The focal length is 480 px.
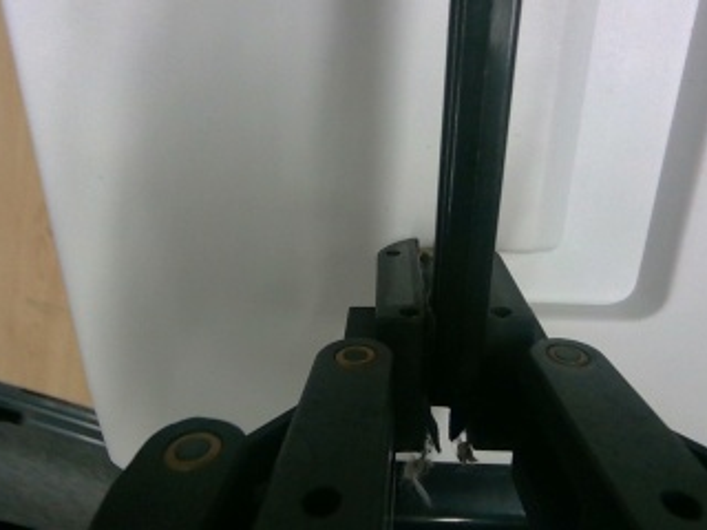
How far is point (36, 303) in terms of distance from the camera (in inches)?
15.10

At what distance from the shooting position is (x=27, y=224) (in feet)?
1.20

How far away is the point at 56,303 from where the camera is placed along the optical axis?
381 millimetres

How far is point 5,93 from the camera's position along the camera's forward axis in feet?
1.11

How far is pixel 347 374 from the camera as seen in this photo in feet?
0.23

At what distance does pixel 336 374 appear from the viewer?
7.1cm

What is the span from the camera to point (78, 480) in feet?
3.81

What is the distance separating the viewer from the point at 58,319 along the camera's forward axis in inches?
15.13

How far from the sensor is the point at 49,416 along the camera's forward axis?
3.596 feet
